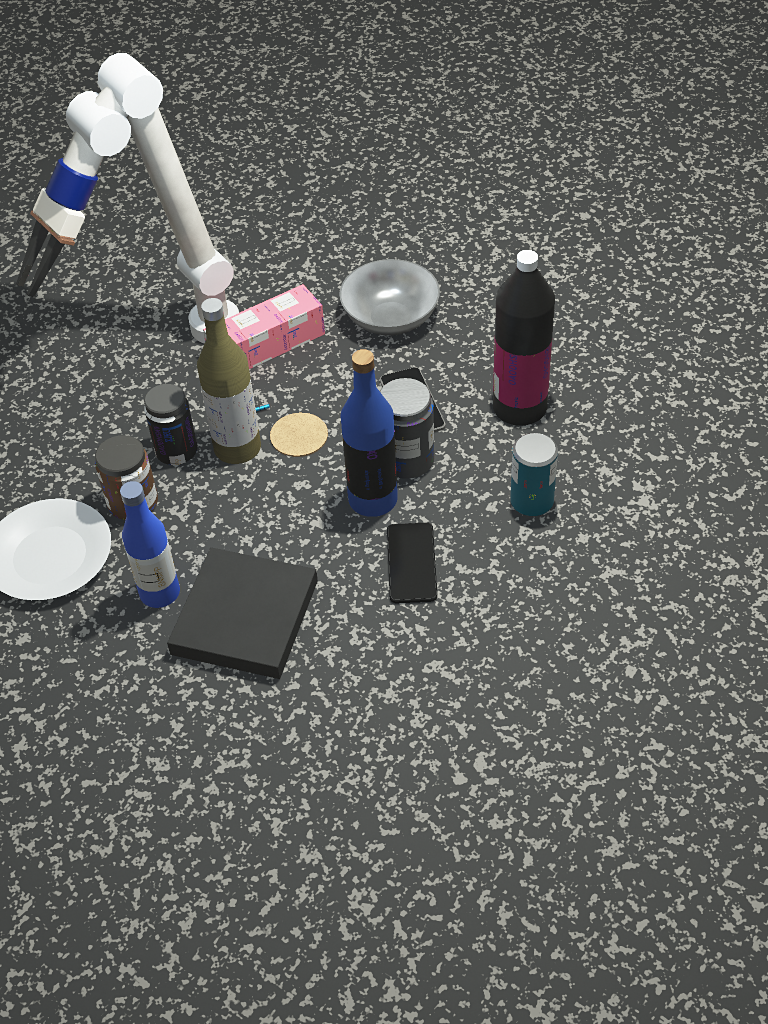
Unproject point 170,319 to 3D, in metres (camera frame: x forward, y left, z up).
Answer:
(2.433, 0.370, 0.333)

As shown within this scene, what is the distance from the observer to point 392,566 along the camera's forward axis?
206.4 centimetres

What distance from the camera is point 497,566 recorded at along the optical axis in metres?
2.067

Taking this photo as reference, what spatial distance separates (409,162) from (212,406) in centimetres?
81.8

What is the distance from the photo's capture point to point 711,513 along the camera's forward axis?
6.935ft

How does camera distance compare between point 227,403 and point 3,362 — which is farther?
point 3,362

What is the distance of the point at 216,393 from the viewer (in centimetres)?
209.3

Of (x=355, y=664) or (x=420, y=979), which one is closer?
(x=420, y=979)

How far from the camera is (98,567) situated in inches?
81.49

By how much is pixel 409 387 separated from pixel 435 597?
0.321m

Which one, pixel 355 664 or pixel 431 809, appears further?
pixel 355 664

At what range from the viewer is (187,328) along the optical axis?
241.6cm

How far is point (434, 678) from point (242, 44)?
1626mm

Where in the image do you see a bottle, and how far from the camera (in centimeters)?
(523, 343), 210.3 centimeters

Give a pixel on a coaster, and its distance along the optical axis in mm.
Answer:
(299, 434), 2244 mm

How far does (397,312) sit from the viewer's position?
7.923ft

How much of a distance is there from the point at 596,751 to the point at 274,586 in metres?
0.512

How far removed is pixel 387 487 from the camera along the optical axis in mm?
2096

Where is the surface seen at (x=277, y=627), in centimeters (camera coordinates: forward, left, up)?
(197.5, 15.0, -16.2)
